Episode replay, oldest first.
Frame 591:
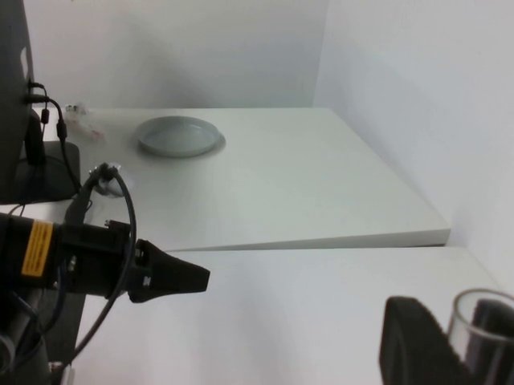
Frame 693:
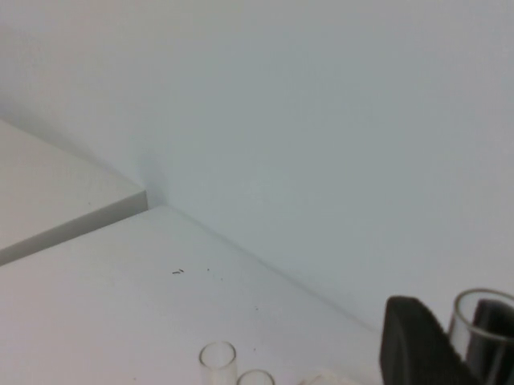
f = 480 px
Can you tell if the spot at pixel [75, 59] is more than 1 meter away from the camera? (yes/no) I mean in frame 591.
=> yes
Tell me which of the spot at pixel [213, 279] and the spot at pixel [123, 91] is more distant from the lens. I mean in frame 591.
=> the spot at pixel [123, 91]
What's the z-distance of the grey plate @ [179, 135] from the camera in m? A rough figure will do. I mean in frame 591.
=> 1.3 meters
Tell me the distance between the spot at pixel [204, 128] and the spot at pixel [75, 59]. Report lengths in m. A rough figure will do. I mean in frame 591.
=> 0.7 meters
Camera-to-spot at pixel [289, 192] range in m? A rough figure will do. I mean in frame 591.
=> 1.0 meters
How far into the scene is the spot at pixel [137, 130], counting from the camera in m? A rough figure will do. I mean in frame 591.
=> 1.2 meters
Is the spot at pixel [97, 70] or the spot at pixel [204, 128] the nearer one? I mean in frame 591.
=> the spot at pixel [204, 128]
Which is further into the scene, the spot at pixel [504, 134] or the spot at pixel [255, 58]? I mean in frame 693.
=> the spot at pixel [255, 58]
